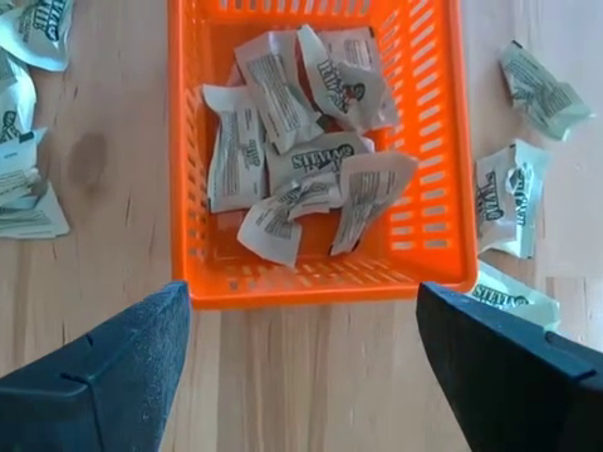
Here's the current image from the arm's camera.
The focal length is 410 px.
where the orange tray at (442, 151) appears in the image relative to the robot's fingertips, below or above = above
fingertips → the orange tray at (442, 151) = 97 mm
